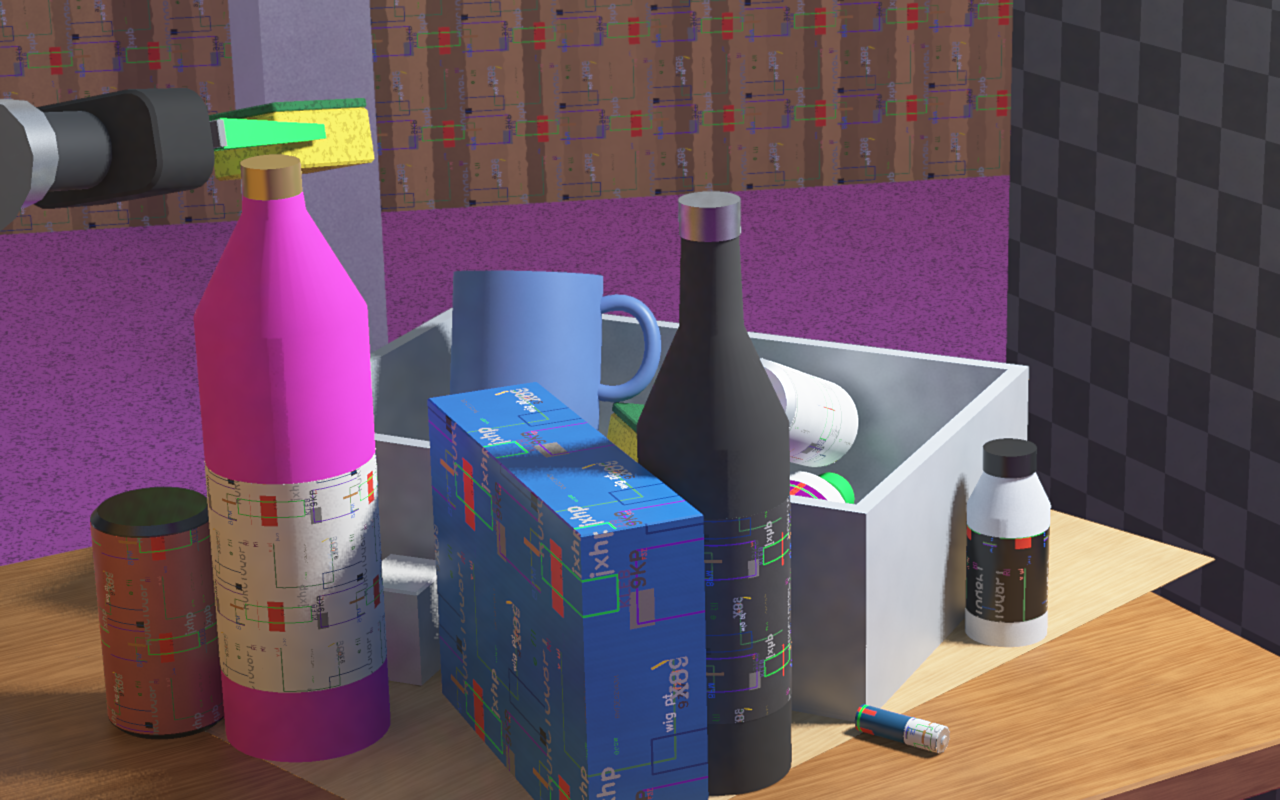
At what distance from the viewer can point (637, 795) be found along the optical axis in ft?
4.494

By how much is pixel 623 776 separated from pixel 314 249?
0.306m

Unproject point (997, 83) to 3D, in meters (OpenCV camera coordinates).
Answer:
(0.630, -0.558, 5.026)

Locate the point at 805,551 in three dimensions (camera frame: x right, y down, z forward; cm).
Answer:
(8.7, 8.0, 149.9)

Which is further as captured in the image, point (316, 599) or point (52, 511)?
point (52, 511)

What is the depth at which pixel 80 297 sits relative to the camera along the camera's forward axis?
4502 millimetres

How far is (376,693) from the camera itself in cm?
150.2

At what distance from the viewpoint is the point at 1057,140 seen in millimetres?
2027

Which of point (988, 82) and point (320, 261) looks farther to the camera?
point (988, 82)

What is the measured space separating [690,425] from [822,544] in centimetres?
14.6

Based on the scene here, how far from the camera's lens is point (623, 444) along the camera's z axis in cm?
170.2

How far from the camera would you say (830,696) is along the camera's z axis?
151.9cm

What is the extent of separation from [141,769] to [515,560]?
24.0cm

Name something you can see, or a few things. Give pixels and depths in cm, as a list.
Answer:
- battery [902,728]: 148.4 cm
- box [567,601]: 134.6 cm

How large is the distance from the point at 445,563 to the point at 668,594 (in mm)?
212

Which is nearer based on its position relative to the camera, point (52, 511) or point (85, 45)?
point (52, 511)

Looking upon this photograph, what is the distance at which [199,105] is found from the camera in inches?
63.81

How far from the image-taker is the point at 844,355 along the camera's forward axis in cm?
173.7
